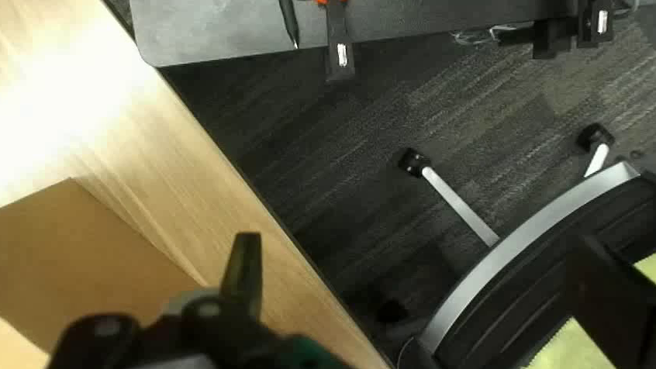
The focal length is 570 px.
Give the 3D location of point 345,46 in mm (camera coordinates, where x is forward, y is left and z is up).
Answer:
(498, -15, 122)

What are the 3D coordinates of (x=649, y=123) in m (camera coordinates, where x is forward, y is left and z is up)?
(1.463, -0.809, 0.154)

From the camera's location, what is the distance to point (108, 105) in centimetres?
61.8

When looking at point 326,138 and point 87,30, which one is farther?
point 326,138

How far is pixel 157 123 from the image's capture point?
2.042ft

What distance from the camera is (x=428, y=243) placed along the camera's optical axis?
4.907 ft

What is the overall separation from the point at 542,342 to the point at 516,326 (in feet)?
0.206

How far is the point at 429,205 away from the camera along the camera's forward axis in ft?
4.838

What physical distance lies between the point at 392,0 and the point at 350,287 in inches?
42.22

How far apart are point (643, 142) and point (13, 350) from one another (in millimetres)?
1504

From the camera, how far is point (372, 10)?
536mm

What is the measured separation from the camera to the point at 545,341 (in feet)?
2.647

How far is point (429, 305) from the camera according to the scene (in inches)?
60.26

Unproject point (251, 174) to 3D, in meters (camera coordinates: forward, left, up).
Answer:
(1.445, 0.196, 0.027)

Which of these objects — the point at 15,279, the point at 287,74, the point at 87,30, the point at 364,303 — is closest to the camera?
the point at 15,279

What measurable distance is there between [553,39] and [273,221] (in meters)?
0.352

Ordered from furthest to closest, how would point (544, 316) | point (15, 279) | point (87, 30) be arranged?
point (544, 316) → point (87, 30) → point (15, 279)

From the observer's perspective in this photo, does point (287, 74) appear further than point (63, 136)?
Yes

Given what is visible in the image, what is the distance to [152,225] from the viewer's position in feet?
2.117

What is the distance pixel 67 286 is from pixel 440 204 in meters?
1.130

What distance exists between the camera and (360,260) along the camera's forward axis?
1.498 meters

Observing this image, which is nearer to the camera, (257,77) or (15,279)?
(15,279)

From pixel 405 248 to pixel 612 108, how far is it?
2.048ft
